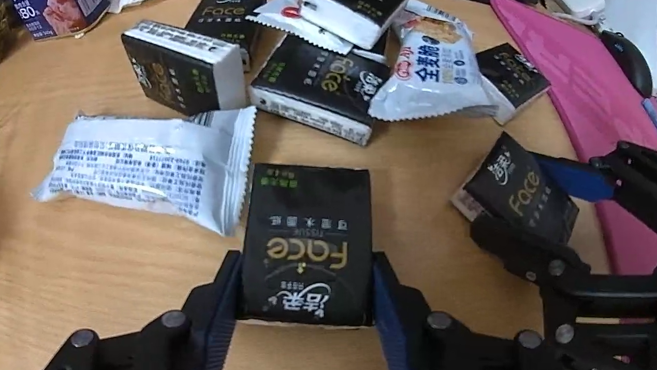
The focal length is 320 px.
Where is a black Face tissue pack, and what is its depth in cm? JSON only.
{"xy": [307, 248], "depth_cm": 10.8}
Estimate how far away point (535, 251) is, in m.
0.10
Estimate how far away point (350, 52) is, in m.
0.16
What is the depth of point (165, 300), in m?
0.12
